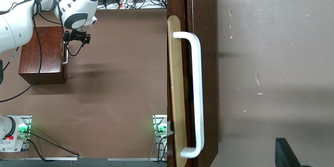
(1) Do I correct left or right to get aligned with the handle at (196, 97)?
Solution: Left.
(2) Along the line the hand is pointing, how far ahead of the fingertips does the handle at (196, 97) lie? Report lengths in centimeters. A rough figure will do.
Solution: 8 centimeters.
